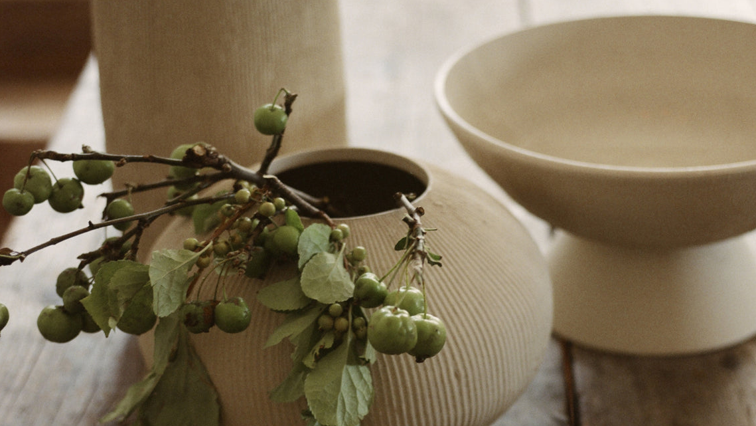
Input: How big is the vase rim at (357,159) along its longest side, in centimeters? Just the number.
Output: 8.5
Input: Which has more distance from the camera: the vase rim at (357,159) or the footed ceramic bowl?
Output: footed ceramic bowl
